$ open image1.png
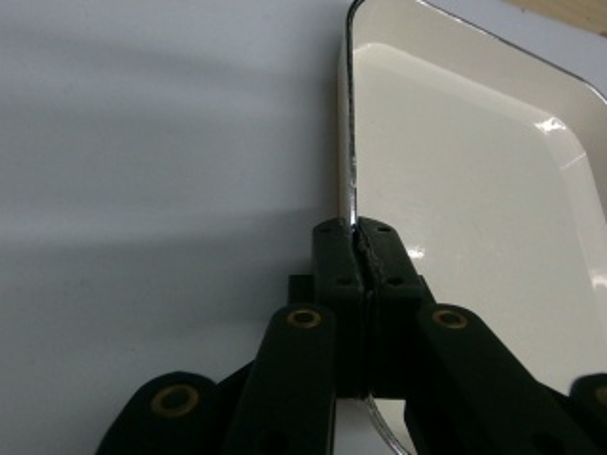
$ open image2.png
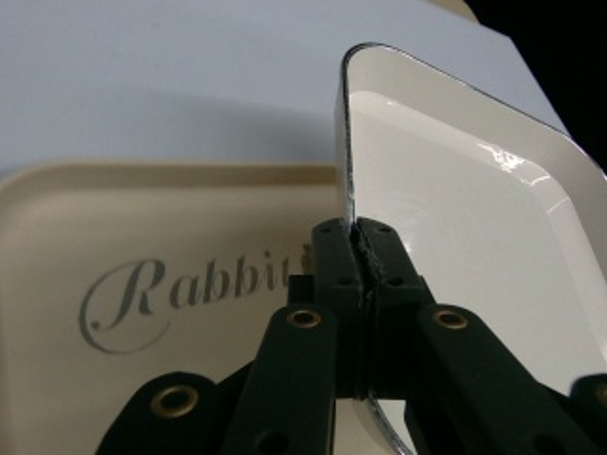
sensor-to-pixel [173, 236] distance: 17.1 centimetres
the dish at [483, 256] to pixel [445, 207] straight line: 2.9 centimetres
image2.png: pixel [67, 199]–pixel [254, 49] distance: 15.9 centimetres
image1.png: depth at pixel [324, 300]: 7.9 centimetres
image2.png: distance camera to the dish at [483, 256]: 19.2 centimetres
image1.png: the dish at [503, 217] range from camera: 19.5 centimetres
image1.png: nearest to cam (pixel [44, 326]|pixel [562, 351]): Pixel [44, 326]
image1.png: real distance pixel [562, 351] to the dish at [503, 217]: 6.6 centimetres
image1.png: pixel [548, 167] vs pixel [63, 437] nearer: Pixel [63, 437]
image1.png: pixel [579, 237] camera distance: 21.4 centimetres
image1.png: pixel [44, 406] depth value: 9.6 centimetres
